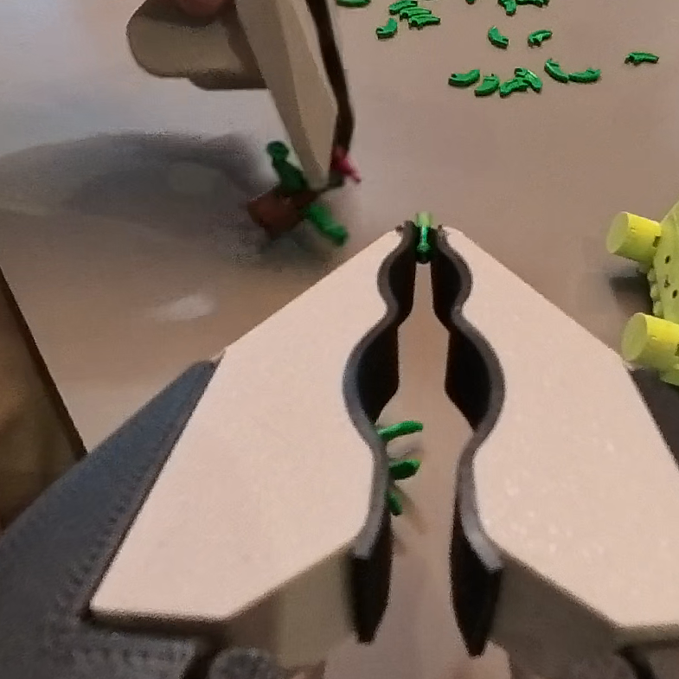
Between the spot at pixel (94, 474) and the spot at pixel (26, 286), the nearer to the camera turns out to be the spot at pixel (94, 474).
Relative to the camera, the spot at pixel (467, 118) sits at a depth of 0.306 meters.
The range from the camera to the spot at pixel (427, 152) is 0.291 meters.
